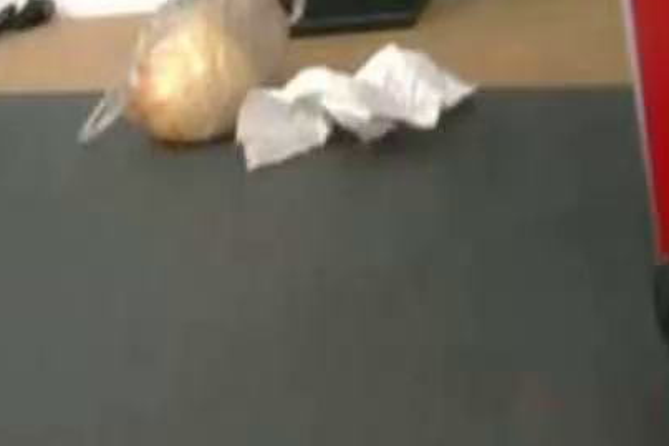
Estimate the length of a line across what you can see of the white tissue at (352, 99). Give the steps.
Physical size ~ 12.6 cm
Edge pixels: (237, 126), (454, 76)
Apparent size = sqrt((454 - 237)**2 + (126 - 76)**2) = 223 px
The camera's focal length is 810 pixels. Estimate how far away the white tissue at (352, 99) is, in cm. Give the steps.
Depth = focal length * physical size / apparent size = 810 * 12.6 / 223 = 45.8 cm
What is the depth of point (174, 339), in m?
0.307
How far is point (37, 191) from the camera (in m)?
0.463
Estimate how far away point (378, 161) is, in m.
0.422
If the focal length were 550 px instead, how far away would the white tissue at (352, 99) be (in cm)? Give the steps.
Depth = focal length * physical size / apparent size = 550 * 12.6 / 223 = 31.1 cm
